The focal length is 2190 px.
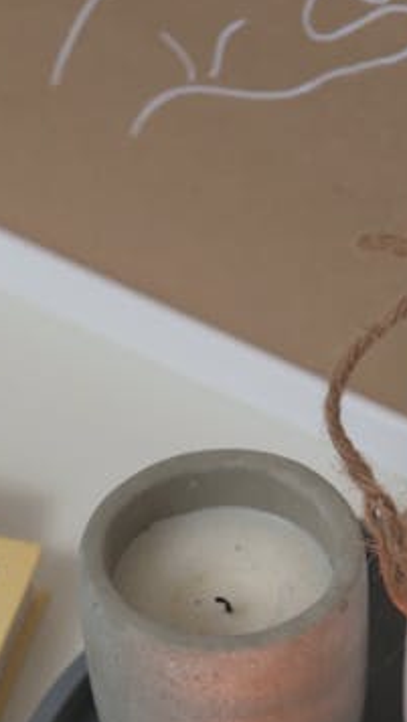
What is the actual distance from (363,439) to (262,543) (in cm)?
17

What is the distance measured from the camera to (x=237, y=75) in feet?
2.80

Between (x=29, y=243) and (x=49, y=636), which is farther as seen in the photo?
(x=29, y=243)

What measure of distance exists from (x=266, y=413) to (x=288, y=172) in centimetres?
10

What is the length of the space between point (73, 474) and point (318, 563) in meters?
0.19

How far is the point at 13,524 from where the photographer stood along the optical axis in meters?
0.85

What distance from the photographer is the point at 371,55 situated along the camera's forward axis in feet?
2.66

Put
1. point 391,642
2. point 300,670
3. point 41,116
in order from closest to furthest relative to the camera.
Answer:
point 300,670 → point 391,642 → point 41,116

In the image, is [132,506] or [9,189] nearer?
[132,506]

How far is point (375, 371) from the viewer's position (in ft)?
2.87

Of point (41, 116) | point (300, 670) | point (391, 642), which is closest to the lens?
point (300, 670)

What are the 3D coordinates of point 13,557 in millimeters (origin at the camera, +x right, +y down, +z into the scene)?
(-70, 72, 802)

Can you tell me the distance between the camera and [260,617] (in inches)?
27.3

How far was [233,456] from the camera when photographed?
0.71 metres

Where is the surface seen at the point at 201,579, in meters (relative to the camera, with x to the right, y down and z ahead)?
(0.00, 0.07, 0.70)

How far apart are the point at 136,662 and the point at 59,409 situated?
0.26 m

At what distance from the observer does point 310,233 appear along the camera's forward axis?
0.86m

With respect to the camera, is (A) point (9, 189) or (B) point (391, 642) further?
(A) point (9, 189)

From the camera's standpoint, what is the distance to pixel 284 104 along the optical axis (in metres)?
0.84

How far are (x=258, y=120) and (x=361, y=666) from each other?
0.26 m

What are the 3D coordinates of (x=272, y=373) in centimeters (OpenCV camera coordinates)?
(3, 0, 90)

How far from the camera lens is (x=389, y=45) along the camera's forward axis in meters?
0.81

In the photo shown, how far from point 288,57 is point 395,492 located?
0.17 meters
